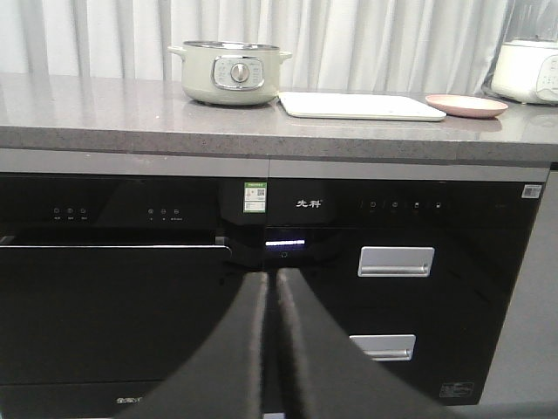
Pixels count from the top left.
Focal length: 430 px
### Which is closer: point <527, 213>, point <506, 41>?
point <527, 213>

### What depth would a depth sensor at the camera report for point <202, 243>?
around 876 millimeters

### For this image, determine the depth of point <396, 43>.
around 1407 millimeters

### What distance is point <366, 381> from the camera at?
around 67 millimeters

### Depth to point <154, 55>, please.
around 1343 millimeters

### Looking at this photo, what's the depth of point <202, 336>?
around 980 millimeters

